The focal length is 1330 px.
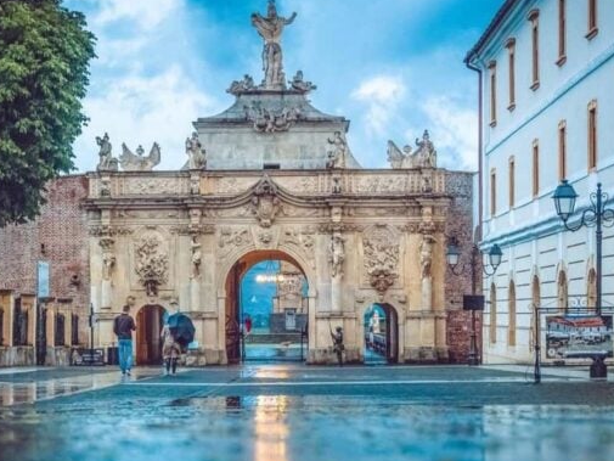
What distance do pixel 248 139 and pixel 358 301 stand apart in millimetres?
8214

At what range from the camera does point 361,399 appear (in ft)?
55.4

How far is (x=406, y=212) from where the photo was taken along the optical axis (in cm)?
5379

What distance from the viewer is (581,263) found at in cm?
3265

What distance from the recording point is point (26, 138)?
34907 mm

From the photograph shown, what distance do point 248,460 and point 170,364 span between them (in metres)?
26.3

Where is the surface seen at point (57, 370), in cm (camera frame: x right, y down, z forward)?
(-637, 358, 3377)

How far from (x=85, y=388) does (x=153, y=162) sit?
3337 cm

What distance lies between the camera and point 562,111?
35.0m

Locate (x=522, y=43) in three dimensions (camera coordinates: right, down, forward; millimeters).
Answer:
(6413, -5585, 39944)

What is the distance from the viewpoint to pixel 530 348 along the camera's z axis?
3769 centimetres

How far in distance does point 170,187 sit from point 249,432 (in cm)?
4359

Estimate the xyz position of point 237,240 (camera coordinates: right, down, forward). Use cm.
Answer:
(-279, 39, 5343)

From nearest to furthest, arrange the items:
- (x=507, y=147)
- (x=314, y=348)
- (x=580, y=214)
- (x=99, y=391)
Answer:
(x=99, y=391) → (x=580, y=214) → (x=507, y=147) → (x=314, y=348)

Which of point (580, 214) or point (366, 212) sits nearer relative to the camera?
point (580, 214)

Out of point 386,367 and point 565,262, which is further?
point 386,367

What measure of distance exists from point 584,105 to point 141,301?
25299 millimetres

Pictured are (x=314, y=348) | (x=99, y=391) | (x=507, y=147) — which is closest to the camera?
(x=99, y=391)

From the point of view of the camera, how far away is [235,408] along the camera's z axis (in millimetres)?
15092

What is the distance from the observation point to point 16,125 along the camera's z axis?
34184mm

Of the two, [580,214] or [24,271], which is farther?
[24,271]

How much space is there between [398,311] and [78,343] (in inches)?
505

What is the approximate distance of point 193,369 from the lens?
4335 cm
